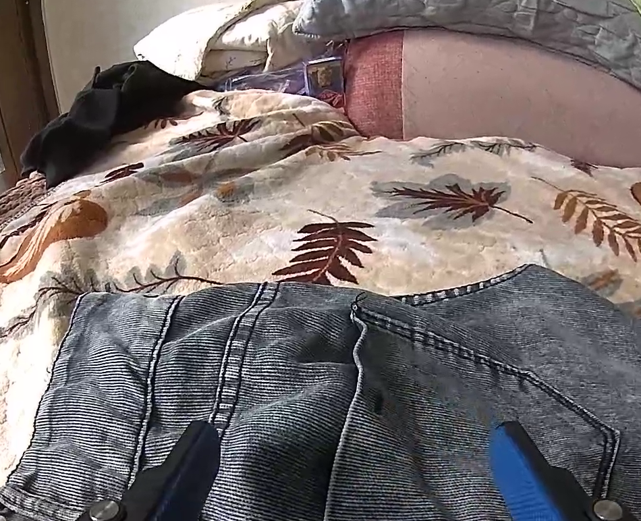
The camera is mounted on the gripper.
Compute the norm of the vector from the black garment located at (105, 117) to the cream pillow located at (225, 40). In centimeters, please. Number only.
22.6

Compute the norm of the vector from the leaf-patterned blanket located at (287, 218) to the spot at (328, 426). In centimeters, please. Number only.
24.6

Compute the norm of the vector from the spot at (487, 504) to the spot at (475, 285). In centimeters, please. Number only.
14.7

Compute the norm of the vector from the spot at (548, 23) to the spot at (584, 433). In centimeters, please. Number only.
59.9

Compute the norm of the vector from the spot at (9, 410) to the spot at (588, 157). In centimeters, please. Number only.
74.4

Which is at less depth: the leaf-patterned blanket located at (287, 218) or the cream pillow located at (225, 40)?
leaf-patterned blanket

